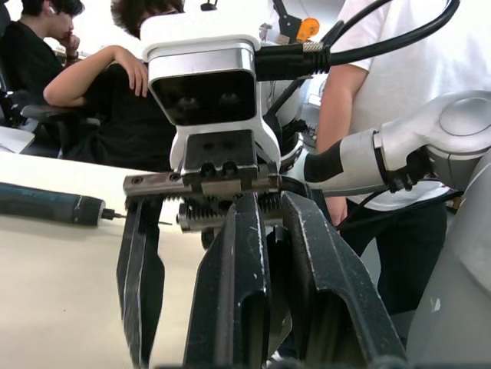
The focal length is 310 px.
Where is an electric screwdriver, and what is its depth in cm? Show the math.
Pixel: (47, 205)
Edge pixels: (59, 221), (63, 193)
Span in the image = √((63 − 59)² + (221 − 193)²) = 28 px
Physical span ≈ 3.7 cm
Distance = focal length × physical span ÷ span in the image = 310 × 3.7 ÷ 28 = 41.0 cm
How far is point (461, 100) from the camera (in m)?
0.243
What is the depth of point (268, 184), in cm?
13.9
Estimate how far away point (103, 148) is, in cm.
98.7
